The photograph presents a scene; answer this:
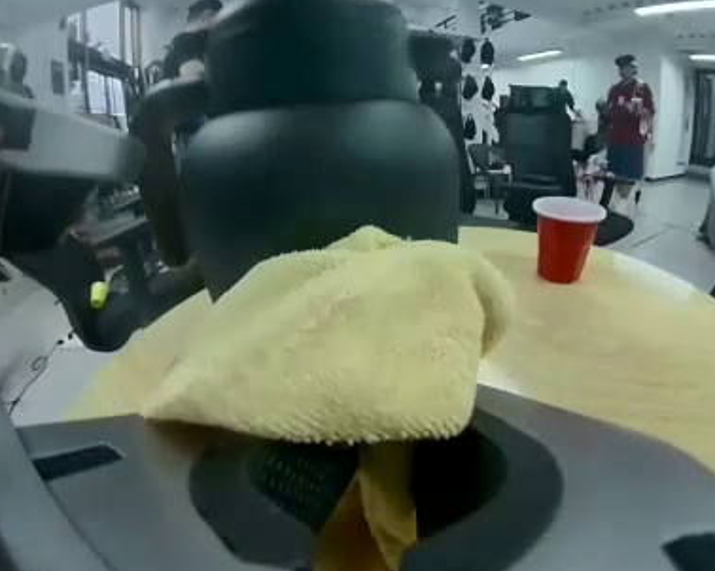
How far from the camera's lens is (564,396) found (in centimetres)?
15.5

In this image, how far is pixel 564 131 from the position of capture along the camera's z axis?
1.231 m

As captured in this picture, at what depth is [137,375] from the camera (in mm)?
227

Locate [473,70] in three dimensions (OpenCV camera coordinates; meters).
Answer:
(1.198, -2.216, 2.310)

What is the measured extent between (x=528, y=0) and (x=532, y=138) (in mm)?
3538

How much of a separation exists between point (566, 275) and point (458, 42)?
3219 mm

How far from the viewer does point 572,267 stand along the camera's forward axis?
0.240m

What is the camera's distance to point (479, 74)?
232.3 cm

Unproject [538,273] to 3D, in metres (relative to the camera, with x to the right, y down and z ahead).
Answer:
(0.191, -0.007, 0.272)

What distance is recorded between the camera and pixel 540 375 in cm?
17.3

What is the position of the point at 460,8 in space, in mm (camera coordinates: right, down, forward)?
(1200, -3320, 2337)

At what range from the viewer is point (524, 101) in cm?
120.8

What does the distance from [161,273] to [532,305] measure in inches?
45.84

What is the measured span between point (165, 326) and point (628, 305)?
0.456m

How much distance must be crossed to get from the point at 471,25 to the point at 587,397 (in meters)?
4.113

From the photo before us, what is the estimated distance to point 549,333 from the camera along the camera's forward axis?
20.2cm

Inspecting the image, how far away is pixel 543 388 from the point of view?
164 millimetres
